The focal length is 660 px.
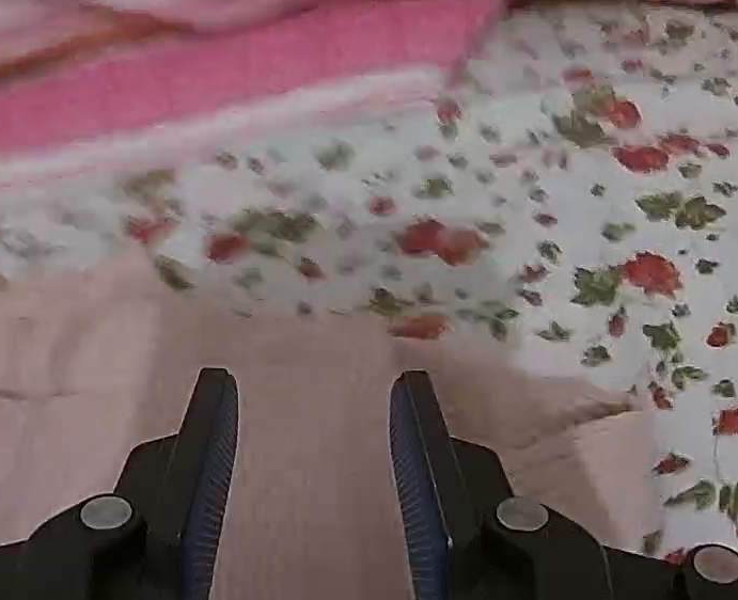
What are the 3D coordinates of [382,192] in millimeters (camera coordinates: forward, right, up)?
(269, 6, 44)

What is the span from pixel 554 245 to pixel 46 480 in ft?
0.622

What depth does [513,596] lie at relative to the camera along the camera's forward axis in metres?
0.074

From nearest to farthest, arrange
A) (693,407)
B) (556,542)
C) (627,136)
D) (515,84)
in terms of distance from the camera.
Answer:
(556,542), (693,407), (627,136), (515,84)

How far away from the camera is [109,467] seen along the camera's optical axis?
18.2 cm

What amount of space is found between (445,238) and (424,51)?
0.122 meters

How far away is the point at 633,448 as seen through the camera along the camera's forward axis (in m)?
0.172

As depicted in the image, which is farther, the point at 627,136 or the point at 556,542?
the point at 627,136

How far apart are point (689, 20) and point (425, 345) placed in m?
0.257

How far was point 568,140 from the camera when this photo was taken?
0.267m

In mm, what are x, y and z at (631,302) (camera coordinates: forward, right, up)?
(209, 88, -2)

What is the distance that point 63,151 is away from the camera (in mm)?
317

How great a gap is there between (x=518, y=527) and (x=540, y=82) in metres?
0.264

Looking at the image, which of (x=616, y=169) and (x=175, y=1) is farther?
(x=175, y=1)

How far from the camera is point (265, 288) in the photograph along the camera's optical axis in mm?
246

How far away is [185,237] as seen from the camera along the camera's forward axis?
0.272 m

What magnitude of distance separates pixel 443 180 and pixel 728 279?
0.120m

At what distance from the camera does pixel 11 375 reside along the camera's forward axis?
213 mm

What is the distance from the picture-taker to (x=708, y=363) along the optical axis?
0.188 m

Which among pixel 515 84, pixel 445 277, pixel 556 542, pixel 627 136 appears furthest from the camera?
pixel 515 84

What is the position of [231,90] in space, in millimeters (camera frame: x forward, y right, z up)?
(316, -69, 106)

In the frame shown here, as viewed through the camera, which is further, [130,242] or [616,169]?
[130,242]

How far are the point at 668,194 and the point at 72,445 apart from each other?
0.231 metres
